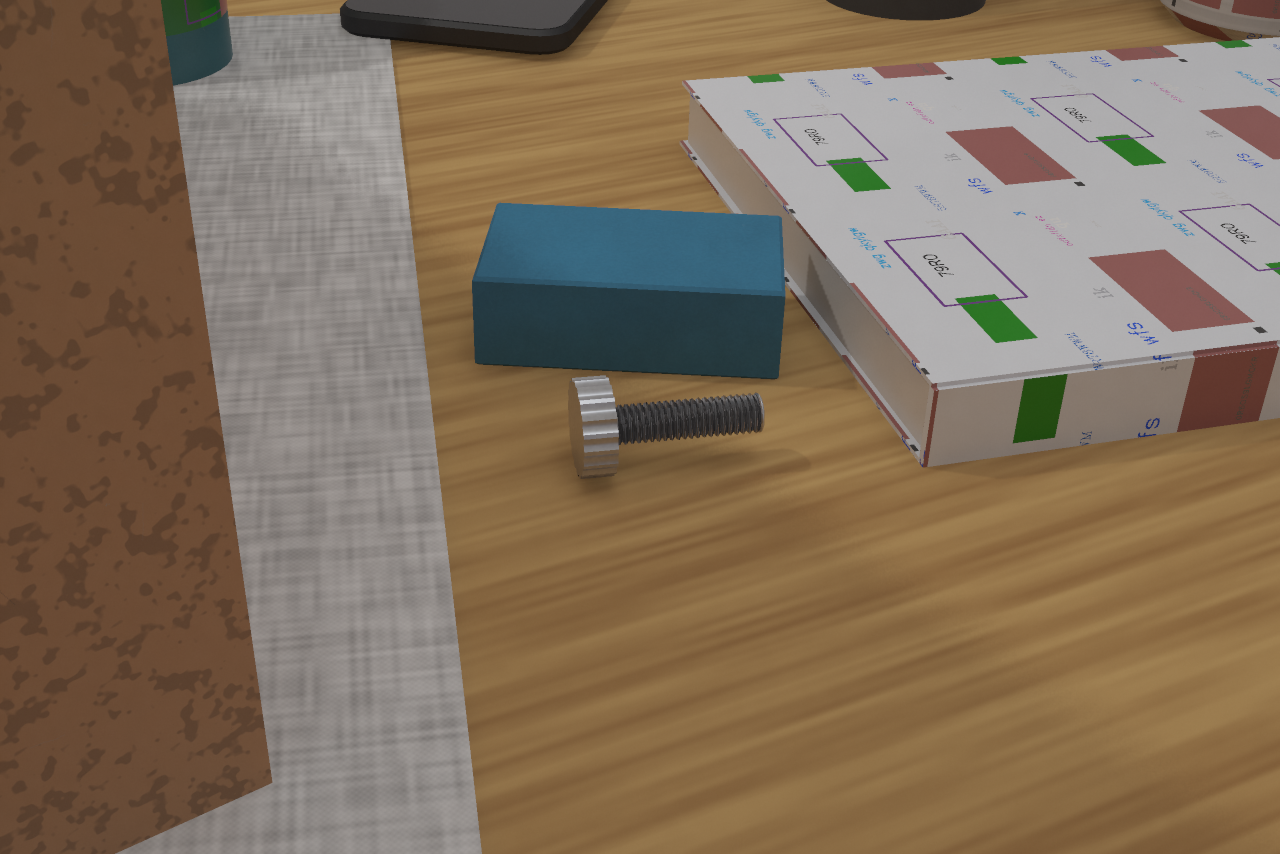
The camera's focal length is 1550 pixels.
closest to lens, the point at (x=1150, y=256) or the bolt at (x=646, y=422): The bolt at (x=646, y=422).
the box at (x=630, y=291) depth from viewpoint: 0.320 meters.
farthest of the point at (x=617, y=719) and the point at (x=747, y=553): The point at (x=747, y=553).
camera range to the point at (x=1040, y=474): 0.302 meters.
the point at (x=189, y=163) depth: 0.413 meters.
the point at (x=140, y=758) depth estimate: 0.209 meters.
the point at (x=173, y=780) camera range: 0.214 meters.
